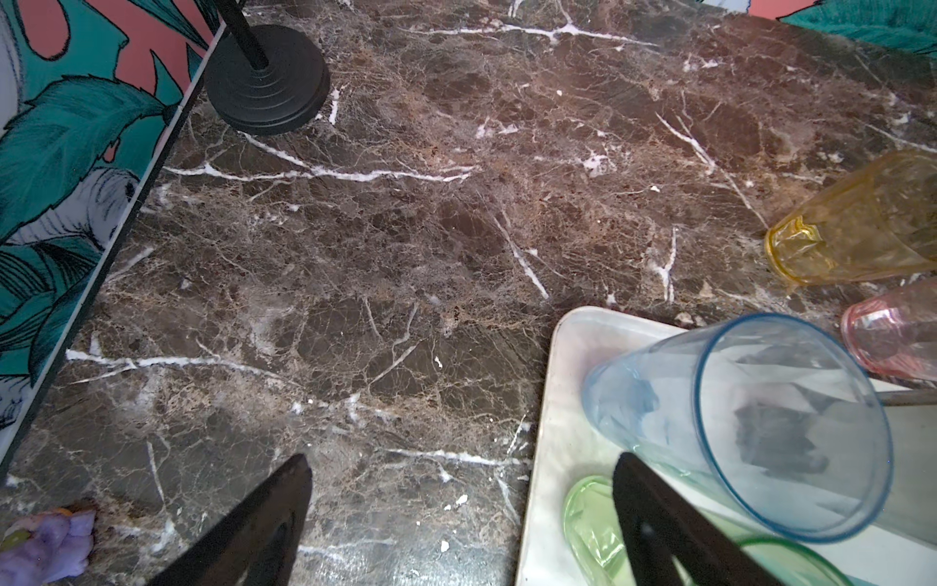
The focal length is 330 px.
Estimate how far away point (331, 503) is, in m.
0.240
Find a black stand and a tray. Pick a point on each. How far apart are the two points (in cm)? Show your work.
Black stand: at (265, 70), depth ≈ 30.8 cm
Tray: at (593, 334), depth ≈ 27.9 cm
Offset in the image plane ≈ 37.3 cm
Depth offset = 30.8 - 27.9 = 2.9 cm
Total distance = sqrt(offset in the image plane^2 + depth offset^2) = sqrt(37.3^2 + 2.9^2) = 37.4 cm
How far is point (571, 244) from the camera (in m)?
0.304
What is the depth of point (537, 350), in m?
0.278
